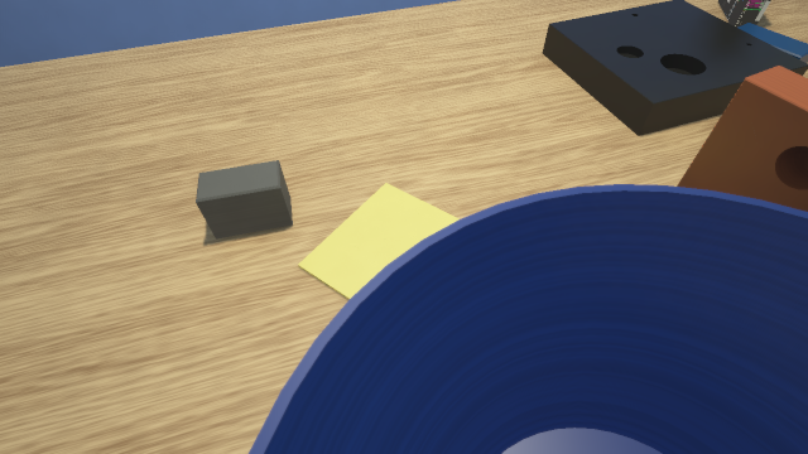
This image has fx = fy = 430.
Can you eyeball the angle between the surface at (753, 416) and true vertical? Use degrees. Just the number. 26
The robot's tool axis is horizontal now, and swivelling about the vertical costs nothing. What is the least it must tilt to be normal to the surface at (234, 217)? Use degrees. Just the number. 0
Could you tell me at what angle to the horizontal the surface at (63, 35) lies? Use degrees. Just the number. 90
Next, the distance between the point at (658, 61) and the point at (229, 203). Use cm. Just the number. 36.3
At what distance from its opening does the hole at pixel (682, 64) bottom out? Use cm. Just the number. 1.3
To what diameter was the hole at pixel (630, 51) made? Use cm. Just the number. 2.2
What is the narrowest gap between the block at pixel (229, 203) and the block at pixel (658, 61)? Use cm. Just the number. 27.8
